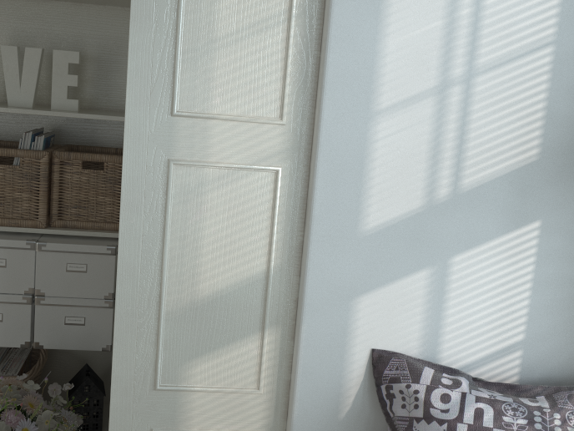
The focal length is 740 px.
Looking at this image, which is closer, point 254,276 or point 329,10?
point 329,10

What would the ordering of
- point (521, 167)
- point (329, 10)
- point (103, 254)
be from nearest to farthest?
point (329, 10) → point (521, 167) → point (103, 254)

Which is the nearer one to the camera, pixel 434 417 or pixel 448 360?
pixel 434 417

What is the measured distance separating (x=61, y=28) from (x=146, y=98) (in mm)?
1418

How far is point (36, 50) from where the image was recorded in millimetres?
2525

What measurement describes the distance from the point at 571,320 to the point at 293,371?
2.12 feet

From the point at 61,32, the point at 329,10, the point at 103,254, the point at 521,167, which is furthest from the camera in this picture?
the point at 61,32

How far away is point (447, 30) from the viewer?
5.09 ft

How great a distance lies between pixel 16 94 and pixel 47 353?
1.01 metres

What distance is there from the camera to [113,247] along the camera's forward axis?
8.25 ft

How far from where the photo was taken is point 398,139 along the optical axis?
158cm

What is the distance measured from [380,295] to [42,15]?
5.97ft

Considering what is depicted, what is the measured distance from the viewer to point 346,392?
5.48 feet

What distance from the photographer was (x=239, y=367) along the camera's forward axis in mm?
1664

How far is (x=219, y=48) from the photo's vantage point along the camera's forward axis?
1.53 meters

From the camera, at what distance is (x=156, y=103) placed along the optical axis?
153cm

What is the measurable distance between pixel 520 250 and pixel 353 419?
1.75ft

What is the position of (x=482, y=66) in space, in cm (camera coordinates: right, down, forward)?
(41, -32, 157)

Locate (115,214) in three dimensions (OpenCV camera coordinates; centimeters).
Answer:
(-61, 0, 262)

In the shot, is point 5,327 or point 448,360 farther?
point 5,327

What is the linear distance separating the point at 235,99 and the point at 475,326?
735 millimetres

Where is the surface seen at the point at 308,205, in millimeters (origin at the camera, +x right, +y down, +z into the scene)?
(46, -21, 1597)

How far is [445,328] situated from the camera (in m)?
1.67
